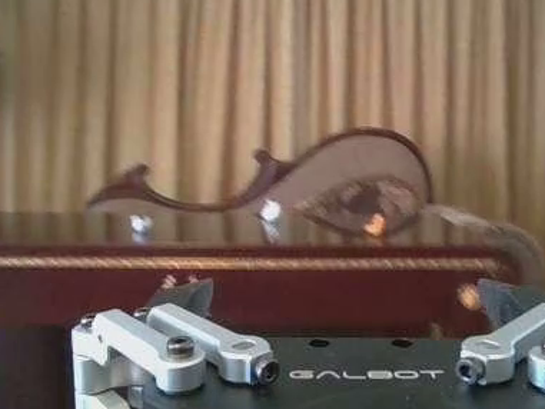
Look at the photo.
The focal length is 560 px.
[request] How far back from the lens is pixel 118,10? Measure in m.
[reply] 3.131 m.
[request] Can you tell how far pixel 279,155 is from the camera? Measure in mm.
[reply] 3154 mm.
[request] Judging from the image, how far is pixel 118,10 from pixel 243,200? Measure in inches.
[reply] 54.4 in.
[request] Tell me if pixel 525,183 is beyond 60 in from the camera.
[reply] Yes.
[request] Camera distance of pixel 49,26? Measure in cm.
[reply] 313.8 cm.
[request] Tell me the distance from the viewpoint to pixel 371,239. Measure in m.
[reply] 1.102 m.
